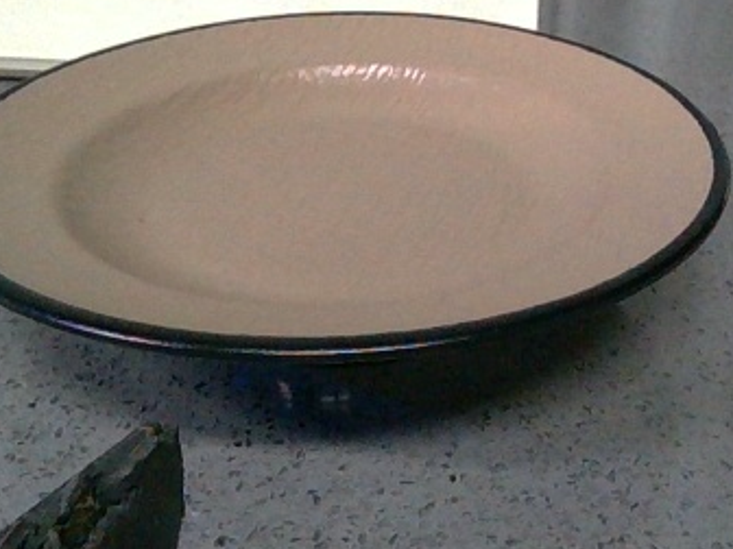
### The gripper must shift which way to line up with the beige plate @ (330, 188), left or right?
Left.

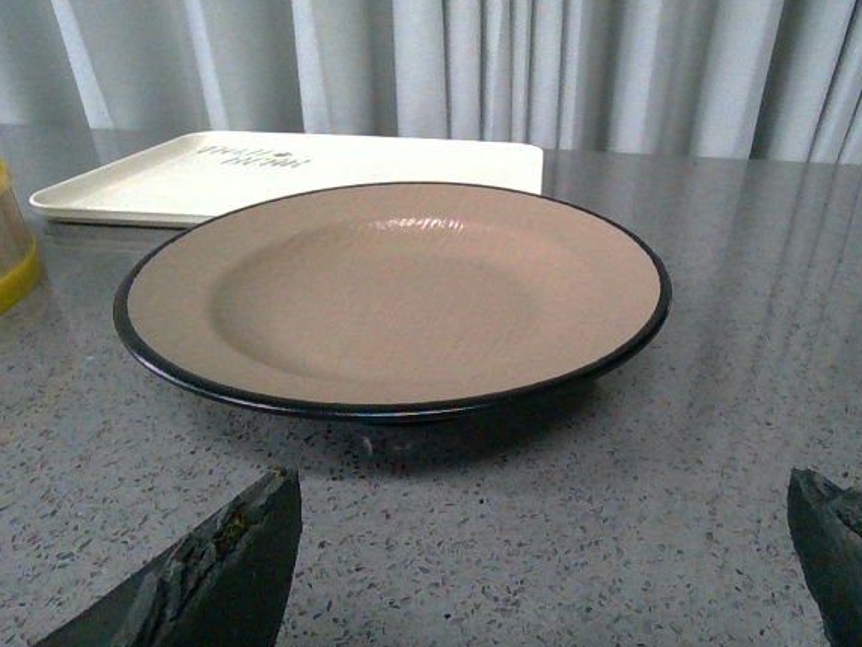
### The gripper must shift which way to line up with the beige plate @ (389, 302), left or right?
Left.

